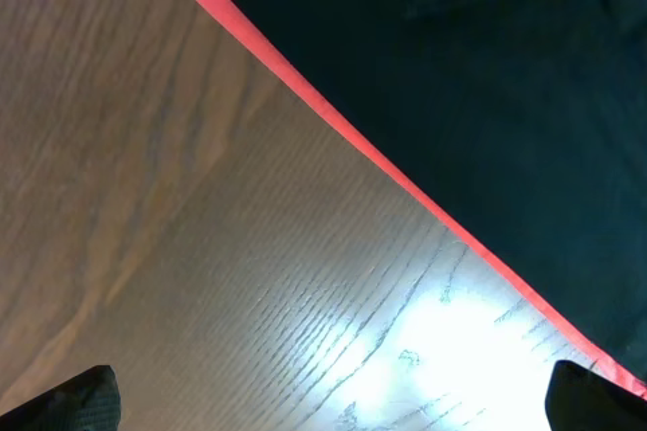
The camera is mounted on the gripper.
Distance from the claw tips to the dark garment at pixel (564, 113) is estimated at 24.6 centimetres.
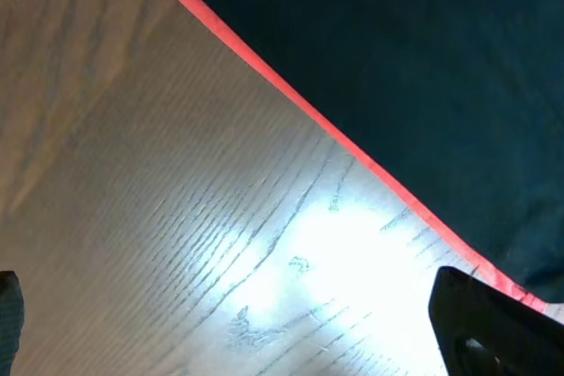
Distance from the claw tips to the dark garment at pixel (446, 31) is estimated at 24.6 centimetres.
